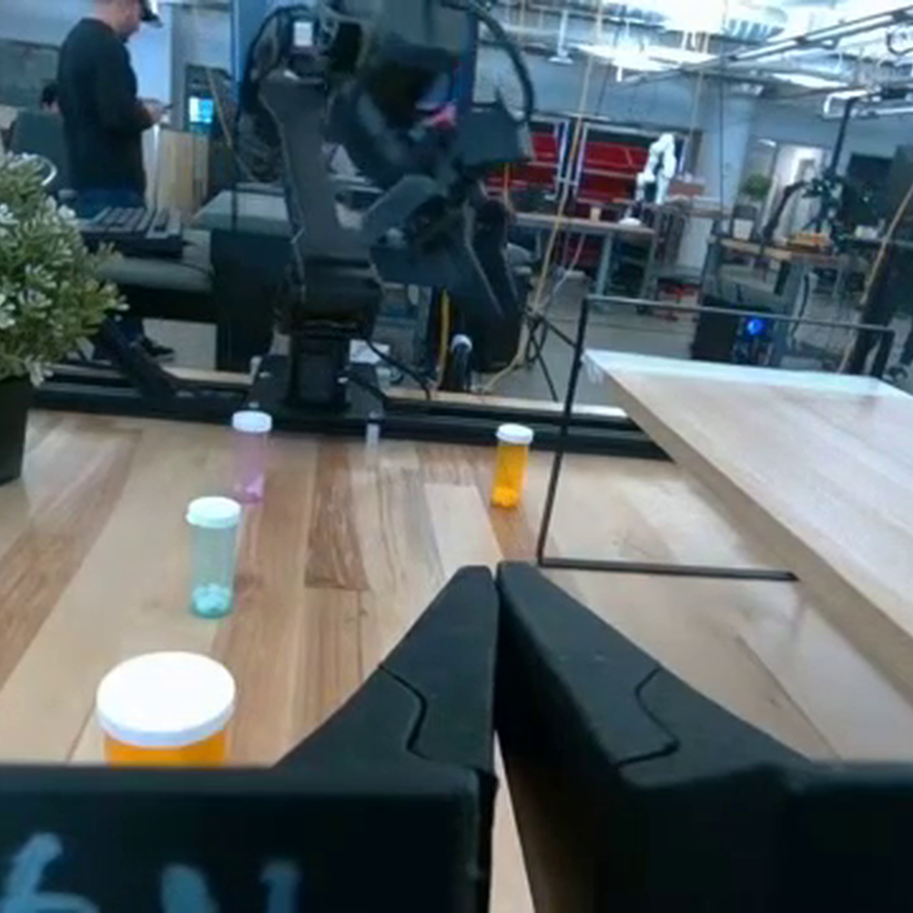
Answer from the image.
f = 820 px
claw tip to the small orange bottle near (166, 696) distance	19.8 cm
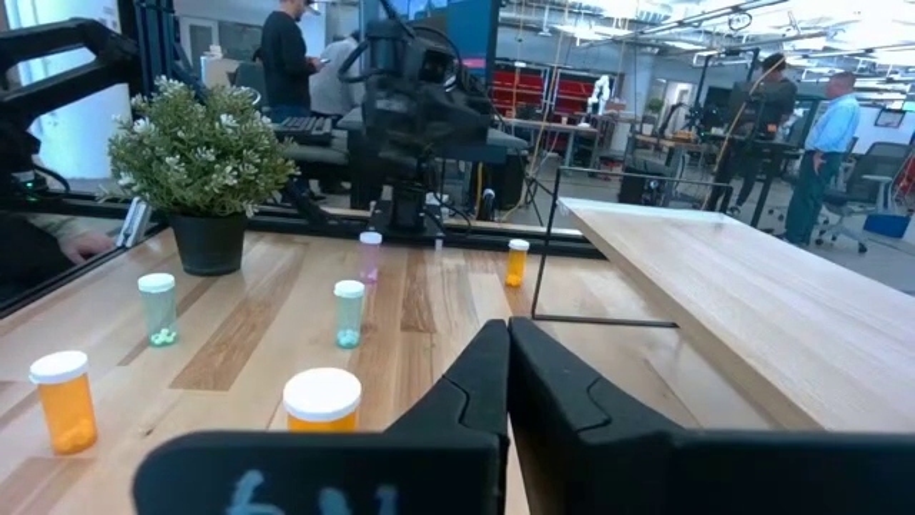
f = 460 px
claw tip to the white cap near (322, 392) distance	19.8 cm
